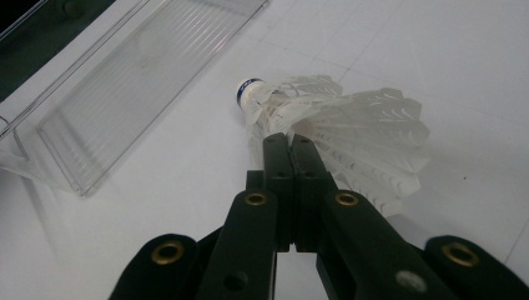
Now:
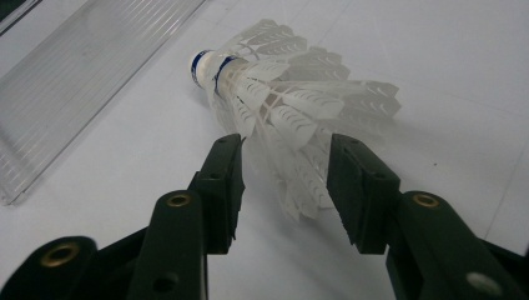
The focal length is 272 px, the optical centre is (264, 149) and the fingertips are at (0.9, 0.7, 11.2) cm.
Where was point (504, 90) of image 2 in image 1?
out of view
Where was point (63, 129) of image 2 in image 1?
[125, 133]
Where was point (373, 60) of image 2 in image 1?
[408, 78]
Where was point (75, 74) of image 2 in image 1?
[135, 84]
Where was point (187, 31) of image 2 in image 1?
[233, 47]
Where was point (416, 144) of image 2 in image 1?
[446, 158]
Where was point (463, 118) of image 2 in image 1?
[495, 135]
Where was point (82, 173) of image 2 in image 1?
[141, 172]
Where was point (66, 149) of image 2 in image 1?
[128, 150]
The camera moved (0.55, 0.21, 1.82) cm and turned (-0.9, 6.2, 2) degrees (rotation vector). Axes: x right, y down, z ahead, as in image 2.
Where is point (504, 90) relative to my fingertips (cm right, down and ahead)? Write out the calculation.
In image 1: out of view, so can't triangulate
Depth ≈ 13.5 cm
Right of the camera ≈ 12.1 cm
Down from the camera ≈ -3.0 cm
From the fingertips = (right, down, depth) - fingertips = (12.1, -3.0, 13.5) - (0.9, 0.7, 11.2) = (11.2, -3.7, 2.3) cm
If I closed now, would that point be between the fingertips? no
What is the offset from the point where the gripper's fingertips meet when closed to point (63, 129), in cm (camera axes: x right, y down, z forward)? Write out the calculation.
In image 1: (125, 133)
Lens distortion: small, but the shift is too small to rely on once the turn is undone
Depth ≈ 21.0 cm
Right of the camera ≈ -15.7 cm
Down from the camera ≈ -1.6 cm
From the fingertips = (right, down, depth) - fingertips = (-15.7, -1.6, 21.0) - (0.9, 0.7, 11.2) = (-16.6, -2.3, 9.8) cm
If I closed now, would that point be between the fingertips? no
